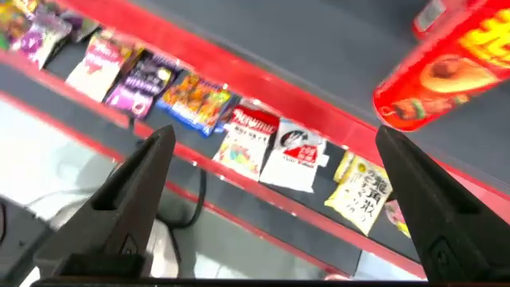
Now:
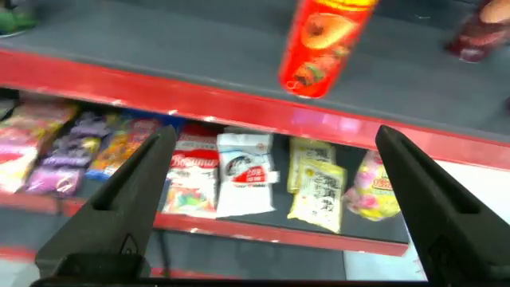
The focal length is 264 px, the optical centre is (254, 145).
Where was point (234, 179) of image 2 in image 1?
[286, 151]
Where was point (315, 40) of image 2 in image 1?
[438, 82]
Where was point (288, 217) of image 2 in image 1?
[325, 203]
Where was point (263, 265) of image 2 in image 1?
[284, 227]
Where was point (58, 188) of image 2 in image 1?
[133, 109]
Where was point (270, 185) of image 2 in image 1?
[317, 167]
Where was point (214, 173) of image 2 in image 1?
[269, 139]
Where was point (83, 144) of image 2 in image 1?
[159, 73]
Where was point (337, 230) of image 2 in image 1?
[366, 232]
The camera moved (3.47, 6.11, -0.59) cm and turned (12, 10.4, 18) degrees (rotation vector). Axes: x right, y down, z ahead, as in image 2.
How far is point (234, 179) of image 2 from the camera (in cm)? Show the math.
Match in image 1: (286, 151)
Lens distortion: small
With the camera's turn undone = (286, 151) rotated by (-12, -10.4, -18) degrees = (248, 203)
Disparity in y = 203 − 179 = 24 px
Pixels from centre = 203 − 145 = 58 px
Depth = (focal length × move down − pixels from centre × move ahead) / disparity = (264 × 6.11 − 58 × (-0.59)) / 24 = (1613.04 − (-34.22)) / 24 = 1647.26 / 24 = 68.6 cm
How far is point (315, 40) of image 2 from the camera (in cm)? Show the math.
Match in image 1: (438, 82)
Lens distortion: small
With the camera's turn undone = (438, 82) rotated by (-12, -10.4, -18) degrees = (353, 101)
Disparity in y = 101 − 40 = 61 px
Pixels from centre = 101 − 145 = -44 px
Depth = (focal length × move down − pixels from centre × move ahead) / disparity = (264 × 6.11 − (-44) × (-0.59)) / 61 = (1613.04 − 25.96) / 61 = 1587.08 / 61 = 26.0 cm
